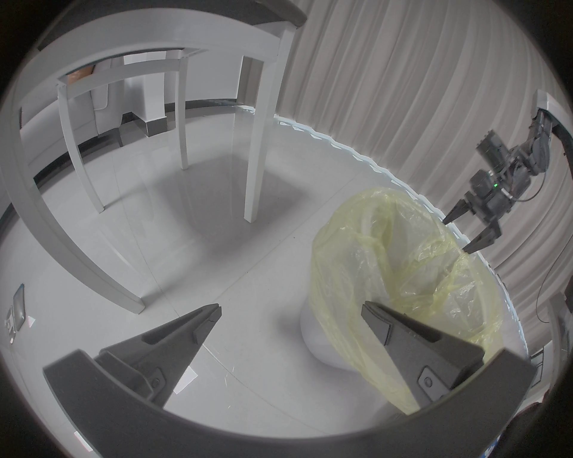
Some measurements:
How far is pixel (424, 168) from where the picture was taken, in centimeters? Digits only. 89.9
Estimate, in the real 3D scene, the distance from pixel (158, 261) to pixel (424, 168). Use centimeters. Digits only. 158.7
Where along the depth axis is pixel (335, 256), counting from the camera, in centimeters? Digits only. 12.1
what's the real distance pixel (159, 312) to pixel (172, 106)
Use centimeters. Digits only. 184.8
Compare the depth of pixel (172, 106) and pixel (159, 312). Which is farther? pixel (172, 106)
